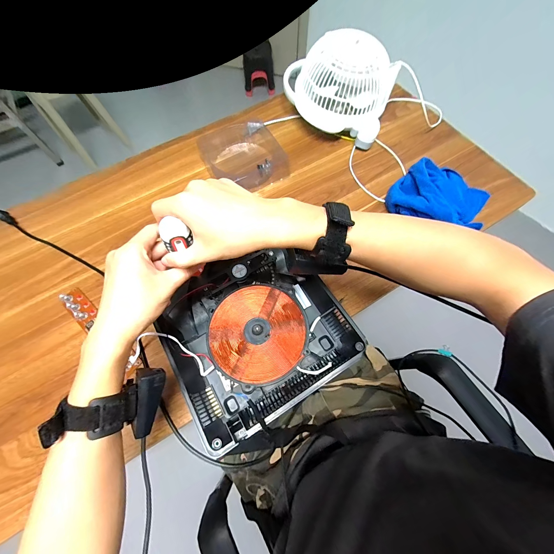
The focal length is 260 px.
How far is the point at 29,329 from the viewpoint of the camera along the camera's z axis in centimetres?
47.2

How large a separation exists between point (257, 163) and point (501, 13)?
45.7 centimetres

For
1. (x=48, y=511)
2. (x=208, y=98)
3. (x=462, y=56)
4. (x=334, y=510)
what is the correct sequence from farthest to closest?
(x=208, y=98) → (x=462, y=56) → (x=334, y=510) → (x=48, y=511)

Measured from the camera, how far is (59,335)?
18.66 inches

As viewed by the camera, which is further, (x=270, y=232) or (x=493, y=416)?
(x=493, y=416)

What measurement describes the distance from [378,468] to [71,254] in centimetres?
66.1

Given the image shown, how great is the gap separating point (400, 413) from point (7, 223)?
3.004 ft

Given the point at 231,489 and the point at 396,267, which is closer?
the point at 396,267

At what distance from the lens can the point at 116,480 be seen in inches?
10.12

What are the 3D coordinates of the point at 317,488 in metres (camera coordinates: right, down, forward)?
(0.055, 0.287, 0.351)

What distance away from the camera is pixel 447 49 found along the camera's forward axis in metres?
0.49

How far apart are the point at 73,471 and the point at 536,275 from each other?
45.1 centimetres

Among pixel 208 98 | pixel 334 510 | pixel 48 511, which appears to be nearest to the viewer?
pixel 48 511

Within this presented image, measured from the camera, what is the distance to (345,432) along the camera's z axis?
478 mm

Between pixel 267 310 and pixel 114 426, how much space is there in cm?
24.0

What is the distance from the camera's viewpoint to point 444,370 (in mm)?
519

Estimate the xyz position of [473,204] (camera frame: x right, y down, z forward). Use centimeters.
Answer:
(37.9, -13.9, 49.9)

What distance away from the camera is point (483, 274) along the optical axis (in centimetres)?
24.0

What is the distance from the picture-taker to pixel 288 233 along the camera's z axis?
0.26 m

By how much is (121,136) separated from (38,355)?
1.76 metres

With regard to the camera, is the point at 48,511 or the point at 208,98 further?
the point at 208,98

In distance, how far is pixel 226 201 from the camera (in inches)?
10.13

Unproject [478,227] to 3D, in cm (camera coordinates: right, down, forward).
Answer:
(37.7, -9.3, 48.5)
